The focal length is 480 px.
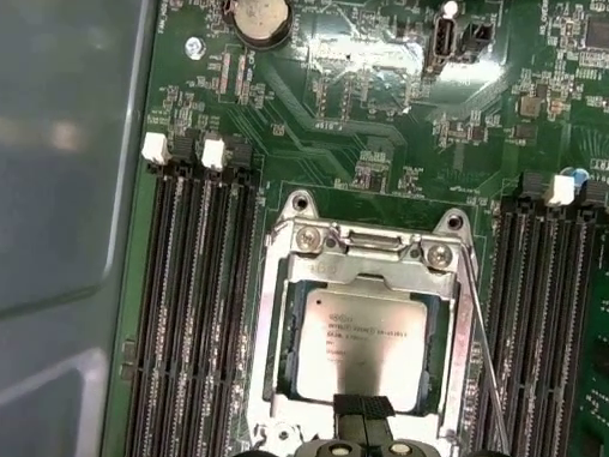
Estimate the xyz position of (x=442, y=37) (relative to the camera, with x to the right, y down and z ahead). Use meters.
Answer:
(0.047, -0.065, 0.157)

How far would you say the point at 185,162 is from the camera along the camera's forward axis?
6.41 inches

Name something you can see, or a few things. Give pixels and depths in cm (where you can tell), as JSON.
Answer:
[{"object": "thin wire locking lever", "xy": [488, 362]}, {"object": "cpu cover", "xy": [365, 266], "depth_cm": 16.5}]

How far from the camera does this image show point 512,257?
16.4cm

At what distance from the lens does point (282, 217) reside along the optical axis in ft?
0.56

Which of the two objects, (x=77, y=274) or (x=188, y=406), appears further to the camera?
(x=188, y=406)

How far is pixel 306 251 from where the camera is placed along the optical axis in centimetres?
16.7

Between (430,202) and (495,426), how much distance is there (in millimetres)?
83

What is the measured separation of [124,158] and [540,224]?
0.490ft

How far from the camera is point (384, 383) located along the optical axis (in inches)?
6.46

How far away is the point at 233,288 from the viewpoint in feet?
0.57

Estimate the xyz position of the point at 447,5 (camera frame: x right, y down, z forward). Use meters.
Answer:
(0.048, -0.075, 0.155)

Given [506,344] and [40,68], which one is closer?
[40,68]

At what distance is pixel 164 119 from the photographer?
17.8 centimetres

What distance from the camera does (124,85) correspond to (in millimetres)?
168

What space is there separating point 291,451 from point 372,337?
49mm

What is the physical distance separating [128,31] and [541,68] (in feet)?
0.48
